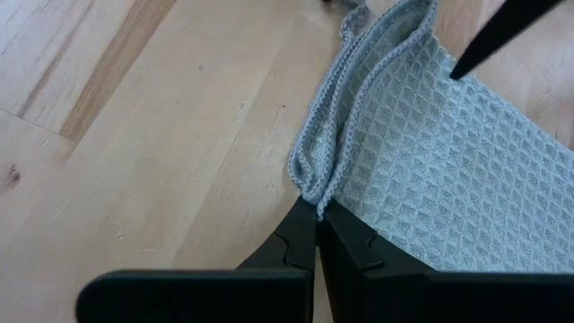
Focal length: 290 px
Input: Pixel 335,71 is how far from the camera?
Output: Around 4.9 inches.
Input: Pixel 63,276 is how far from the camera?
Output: Around 3.6 inches.
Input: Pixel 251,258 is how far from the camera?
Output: Around 2.5 inches.
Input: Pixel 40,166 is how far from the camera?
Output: Around 3.7 inches.
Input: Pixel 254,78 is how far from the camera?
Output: Around 4.7 inches.
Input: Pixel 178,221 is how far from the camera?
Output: Around 4.1 inches.
